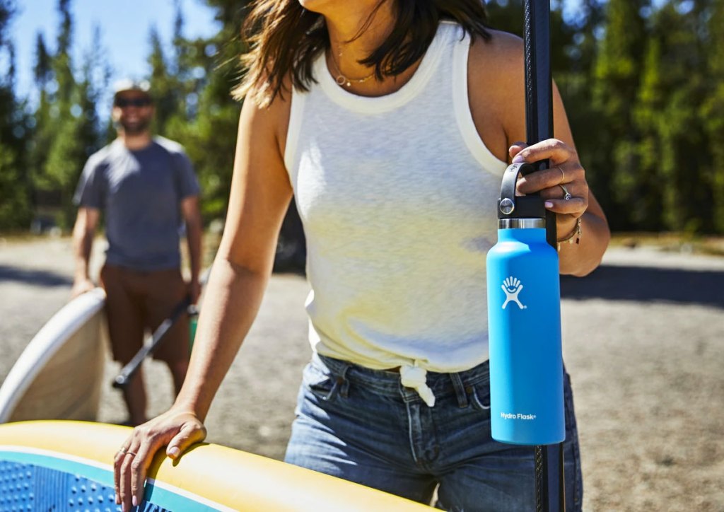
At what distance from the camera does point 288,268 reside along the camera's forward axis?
15.0 metres

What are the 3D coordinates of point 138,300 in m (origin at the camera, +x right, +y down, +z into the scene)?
(-1.33, 0.27, 4.82)

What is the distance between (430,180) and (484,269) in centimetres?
20

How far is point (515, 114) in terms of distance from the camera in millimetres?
1422

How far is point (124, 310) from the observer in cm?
466

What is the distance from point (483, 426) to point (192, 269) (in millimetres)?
3821

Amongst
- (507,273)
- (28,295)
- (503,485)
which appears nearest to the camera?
(507,273)

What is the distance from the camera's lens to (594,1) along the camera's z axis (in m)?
40.1

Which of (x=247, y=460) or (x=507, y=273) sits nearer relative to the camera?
(x=507, y=273)

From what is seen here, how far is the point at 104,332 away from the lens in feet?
14.1

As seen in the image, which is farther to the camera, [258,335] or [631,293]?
[631,293]

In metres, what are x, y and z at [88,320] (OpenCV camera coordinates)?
(-1.30, 0.30, 3.84)

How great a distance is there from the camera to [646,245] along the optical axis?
2300cm

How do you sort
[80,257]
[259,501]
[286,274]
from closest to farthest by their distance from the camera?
[259,501] < [80,257] < [286,274]

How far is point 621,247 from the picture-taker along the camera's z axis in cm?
2245

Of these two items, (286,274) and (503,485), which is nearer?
(503,485)

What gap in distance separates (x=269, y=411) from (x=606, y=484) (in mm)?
2375

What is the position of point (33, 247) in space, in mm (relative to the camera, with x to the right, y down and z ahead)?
(-9572, -258, 23594)

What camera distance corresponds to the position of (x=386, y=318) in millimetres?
1560

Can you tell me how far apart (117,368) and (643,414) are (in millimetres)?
4293

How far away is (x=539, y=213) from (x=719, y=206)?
25737 mm

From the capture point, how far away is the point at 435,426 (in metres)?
1.53

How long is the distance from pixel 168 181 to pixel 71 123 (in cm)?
2746
